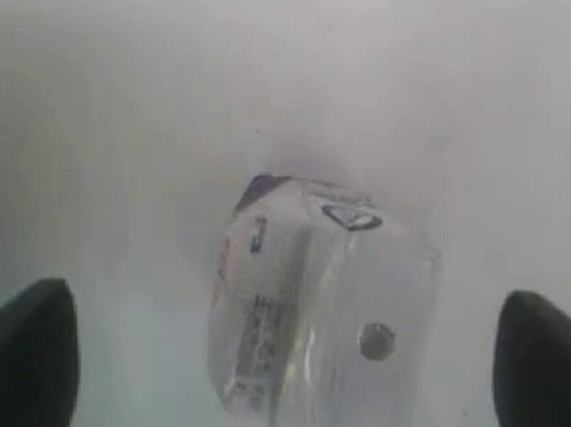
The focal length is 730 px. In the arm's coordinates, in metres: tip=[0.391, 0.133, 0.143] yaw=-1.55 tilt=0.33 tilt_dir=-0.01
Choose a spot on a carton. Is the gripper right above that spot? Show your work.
Carton: at (323, 311)
Spot straight below the gripper: (285, 310)
Offset right in the image ≈ 0.008 m
Offset up in the image ≈ 0.001 m
Image right, in the arm's axes = (cos(yaw), sin(yaw)) = (cos(-1.55), sin(-1.55)) = (0.021, -1.000)
Image up, in the arm's axes = (-sin(yaw), cos(yaw)) = (1.000, 0.021)
Move = offset right · image right + offset up · image up = 0.008 · (0.021, -1.000) + 0.001 · (1.000, 0.021) = (0.001, -0.008) m
Goal = tip + move = (0.391, 0.133) + (0.001, -0.008) = (0.392, 0.125) m
Length of the move = √(0.001² + (-0.008)²) = 0.008 m
Lined up (within 0.02 m)? 0.008 < 0.02, so yes
